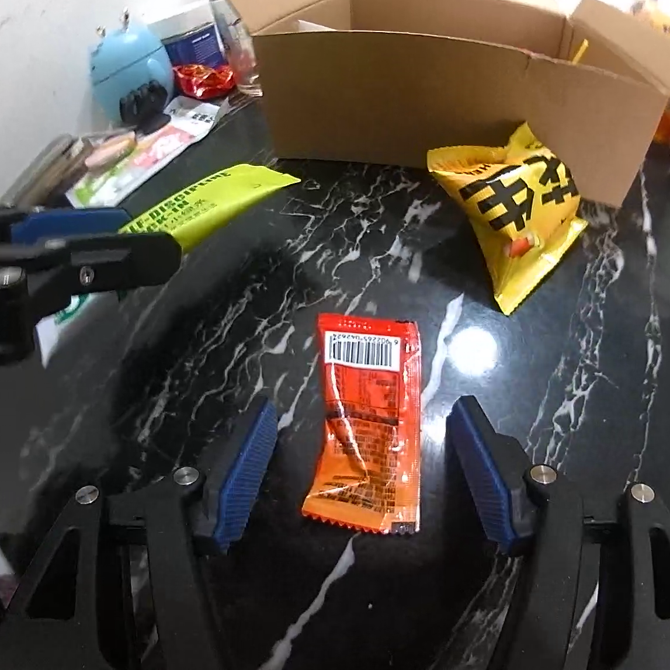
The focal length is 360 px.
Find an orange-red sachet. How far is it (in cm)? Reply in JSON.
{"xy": [368, 425], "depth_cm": 11.8}
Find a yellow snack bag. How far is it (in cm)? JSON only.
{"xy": [517, 209], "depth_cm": 13.3}
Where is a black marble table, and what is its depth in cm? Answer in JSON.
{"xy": [634, 378], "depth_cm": 12.5}
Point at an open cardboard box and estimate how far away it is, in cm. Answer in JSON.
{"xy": [430, 104], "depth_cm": 16.2}
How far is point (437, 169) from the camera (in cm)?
14.1
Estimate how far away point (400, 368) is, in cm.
12.9
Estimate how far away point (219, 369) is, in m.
0.139
